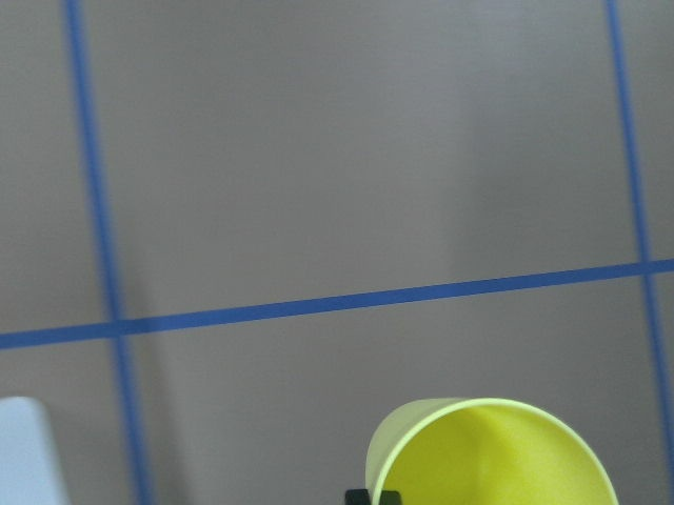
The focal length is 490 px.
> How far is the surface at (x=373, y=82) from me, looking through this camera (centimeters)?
Its depth is about 36.6 centimeters.
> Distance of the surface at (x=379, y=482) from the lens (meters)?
0.165 meters or so.
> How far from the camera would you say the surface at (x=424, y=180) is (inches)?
14.6 inches or so.
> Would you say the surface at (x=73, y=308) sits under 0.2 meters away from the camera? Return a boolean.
false
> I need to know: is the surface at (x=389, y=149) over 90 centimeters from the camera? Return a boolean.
false
